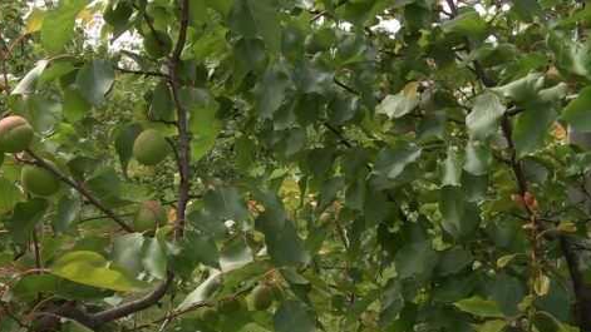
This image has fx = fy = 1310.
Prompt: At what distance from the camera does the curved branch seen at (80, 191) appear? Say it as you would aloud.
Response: One hundred thirty-three centimetres

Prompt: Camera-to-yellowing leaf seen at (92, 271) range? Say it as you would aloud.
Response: One hundred sixteen centimetres

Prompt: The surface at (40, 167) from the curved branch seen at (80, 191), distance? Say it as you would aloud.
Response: Five centimetres

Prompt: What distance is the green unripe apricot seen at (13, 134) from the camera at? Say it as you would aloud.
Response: One hundred twenty-four centimetres

